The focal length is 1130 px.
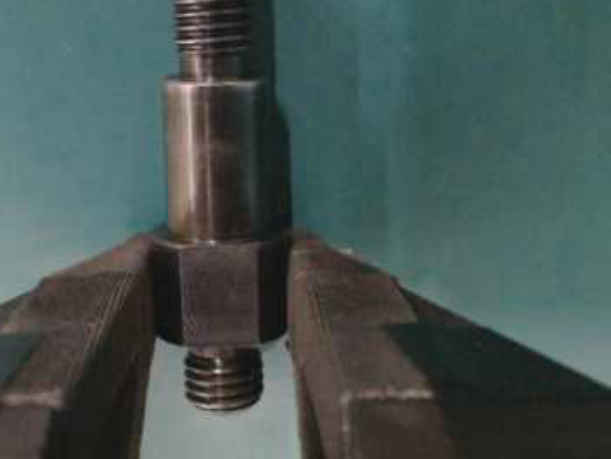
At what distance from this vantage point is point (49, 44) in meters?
0.146

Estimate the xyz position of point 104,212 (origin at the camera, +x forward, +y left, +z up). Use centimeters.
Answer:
(15.4, 2.8, 0.2)

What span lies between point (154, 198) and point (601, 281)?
6.4 centimetres

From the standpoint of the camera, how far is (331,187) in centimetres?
15.5

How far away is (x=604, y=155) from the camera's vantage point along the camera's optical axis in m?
0.155

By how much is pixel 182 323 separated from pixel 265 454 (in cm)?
2.6

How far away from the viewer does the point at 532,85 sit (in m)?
0.152

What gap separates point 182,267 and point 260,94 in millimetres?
26

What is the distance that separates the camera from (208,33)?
15.5cm

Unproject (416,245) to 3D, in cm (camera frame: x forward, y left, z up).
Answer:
(15.8, -1.5, -0.2)

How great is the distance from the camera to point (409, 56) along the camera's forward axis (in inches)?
5.90

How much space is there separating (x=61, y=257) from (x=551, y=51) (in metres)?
0.072

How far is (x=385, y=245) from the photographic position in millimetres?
158

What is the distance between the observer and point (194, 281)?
15.6cm

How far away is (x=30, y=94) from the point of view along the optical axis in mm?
148

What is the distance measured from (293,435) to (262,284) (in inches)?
1.00

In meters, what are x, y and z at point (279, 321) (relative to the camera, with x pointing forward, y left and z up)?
(0.159, 0.004, -0.013)
